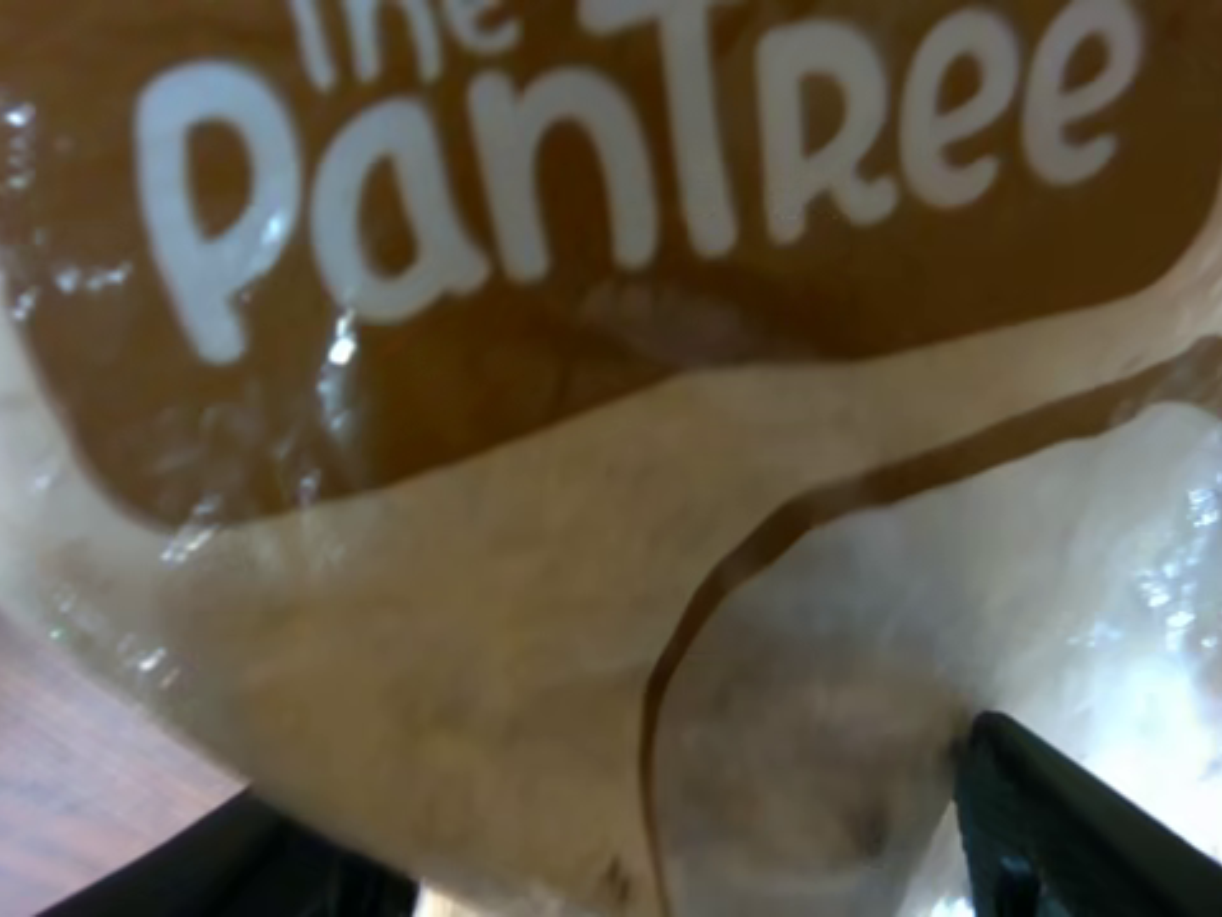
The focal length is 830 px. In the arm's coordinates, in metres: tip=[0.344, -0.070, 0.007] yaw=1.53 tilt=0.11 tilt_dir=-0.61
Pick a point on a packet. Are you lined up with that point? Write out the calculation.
Packet: pixel (604, 398)
Spot straight below the gripper: (680, 754)
Offset right in the picture ≈ -0.009 m
Offset up in the picture ≈ 0.040 m
Picture right, in the arm's axes = (cos(yaw), sin(yaw)) = (cos(1.53), sin(1.53)) = (0.041, 0.999)
Picture up, in the arm's axes = (-sin(yaw), cos(yaw)) = (-0.999, 0.041)
Move = offset right * picture right + offset up * picture up = -0.009 * (0.041, 0.999) + 0.040 * (-0.999, 0.041) = (-0.040, -0.007) m
Target = tip + move = (0.344, -0.070) + (-0.040, -0.007) = (0.304, -0.077) m
Length of the move = sqrt((-0.040)^2 + (-0.007)^2) = 0.041 m
Lined up (within 0.02 m)? 0.041 >= 0.02, so no
